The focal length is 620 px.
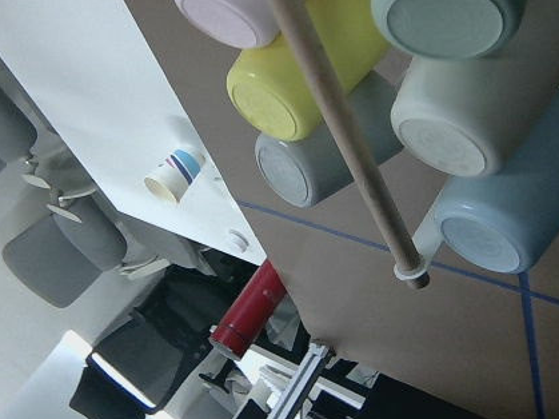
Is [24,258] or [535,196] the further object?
[24,258]

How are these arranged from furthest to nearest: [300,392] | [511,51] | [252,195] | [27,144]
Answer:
[27,144] > [300,392] > [252,195] > [511,51]

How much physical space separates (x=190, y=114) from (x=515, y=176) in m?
0.512

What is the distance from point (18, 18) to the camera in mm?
1077

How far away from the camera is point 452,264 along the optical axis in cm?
67.2

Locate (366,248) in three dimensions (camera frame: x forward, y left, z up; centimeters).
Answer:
(75.7, -10.6, -4.8)

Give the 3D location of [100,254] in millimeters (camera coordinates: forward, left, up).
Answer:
(2814, 798, -198)

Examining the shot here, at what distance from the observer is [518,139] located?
0.908ft

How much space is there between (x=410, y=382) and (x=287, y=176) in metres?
0.731

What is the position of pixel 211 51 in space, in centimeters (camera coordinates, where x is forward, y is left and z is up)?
(62.3, 6.9, 16.0)

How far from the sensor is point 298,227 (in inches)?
32.32

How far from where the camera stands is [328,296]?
3.090 ft

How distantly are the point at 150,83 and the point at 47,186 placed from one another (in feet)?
5.213

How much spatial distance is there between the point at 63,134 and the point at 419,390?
926 mm

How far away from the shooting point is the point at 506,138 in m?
0.269

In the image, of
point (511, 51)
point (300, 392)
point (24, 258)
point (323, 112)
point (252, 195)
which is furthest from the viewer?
point (24, 258)

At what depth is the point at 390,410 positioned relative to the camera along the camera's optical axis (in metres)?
1.063

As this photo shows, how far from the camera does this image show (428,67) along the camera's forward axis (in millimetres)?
273

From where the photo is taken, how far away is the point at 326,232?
2.572 ft

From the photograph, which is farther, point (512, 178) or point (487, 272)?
point (487, 272)

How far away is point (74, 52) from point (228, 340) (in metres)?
0.551

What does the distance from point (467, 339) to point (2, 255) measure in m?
2.307

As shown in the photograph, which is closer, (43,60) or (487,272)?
(487,272)
